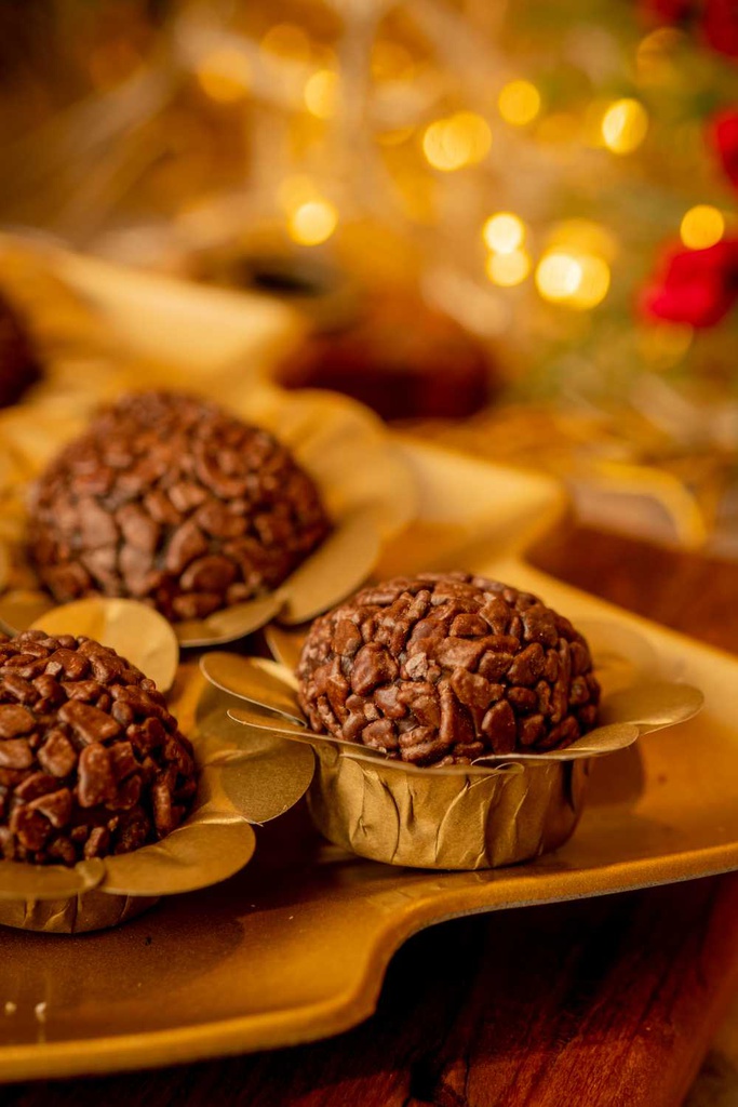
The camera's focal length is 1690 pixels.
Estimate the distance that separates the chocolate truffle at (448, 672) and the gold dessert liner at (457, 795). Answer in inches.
0.5 inches

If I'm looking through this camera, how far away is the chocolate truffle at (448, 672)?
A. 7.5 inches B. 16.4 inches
A

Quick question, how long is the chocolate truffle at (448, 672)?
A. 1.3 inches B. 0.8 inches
A

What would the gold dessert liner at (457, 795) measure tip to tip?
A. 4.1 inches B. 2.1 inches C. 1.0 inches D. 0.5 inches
B

